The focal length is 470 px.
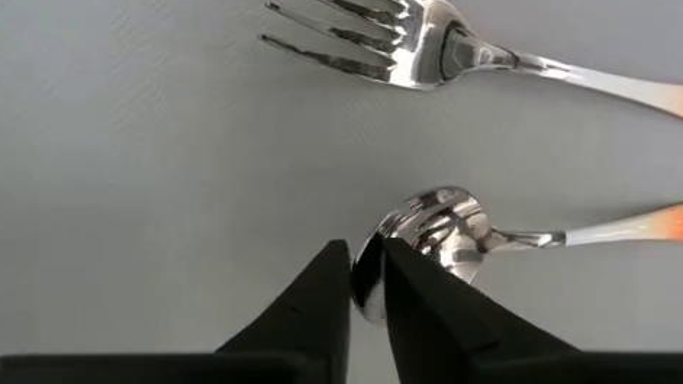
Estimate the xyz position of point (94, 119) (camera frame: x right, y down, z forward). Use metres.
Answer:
(-0.062, -0.018, 0.115)

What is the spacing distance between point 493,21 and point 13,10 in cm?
12.7

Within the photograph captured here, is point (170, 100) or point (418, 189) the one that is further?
point (418, 189)

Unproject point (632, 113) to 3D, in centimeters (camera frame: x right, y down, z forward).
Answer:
(9.9, -2.7, 16.3)

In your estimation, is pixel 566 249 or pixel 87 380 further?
pixel 566 249

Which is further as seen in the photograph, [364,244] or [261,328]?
[364,244]

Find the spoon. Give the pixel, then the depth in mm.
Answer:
(535, 239), 163 mm

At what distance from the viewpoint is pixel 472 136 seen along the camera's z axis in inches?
5.79

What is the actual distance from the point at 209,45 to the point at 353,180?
0.180 feet

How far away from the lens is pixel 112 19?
0.364 feet

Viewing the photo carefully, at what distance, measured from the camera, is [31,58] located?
0.354 ft

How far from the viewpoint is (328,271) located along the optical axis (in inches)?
3.41

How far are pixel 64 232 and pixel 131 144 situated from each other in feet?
0.096

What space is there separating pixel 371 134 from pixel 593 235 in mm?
92

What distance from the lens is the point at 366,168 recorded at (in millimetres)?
140

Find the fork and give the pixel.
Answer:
(492, 51)

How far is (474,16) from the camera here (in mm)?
138

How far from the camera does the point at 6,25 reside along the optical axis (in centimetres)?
10.5

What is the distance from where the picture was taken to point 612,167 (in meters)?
0.166
